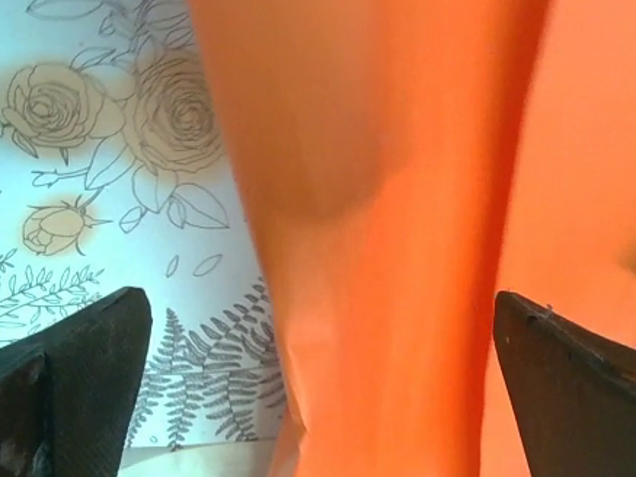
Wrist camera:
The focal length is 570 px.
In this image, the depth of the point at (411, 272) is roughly 22.7 centimetres.
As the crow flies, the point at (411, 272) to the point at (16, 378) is 16.1 centimetres.
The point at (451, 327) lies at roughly 24.3 centimetres from the camera.
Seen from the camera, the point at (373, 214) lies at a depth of 21.3 centimetres.
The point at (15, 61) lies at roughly 16.4 centimetres from the camera.
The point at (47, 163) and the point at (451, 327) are 16.8 centimetres apart.
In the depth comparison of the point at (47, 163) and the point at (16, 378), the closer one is the point at (16, 378).
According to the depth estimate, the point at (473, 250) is 23.9 centimetres from the camera.
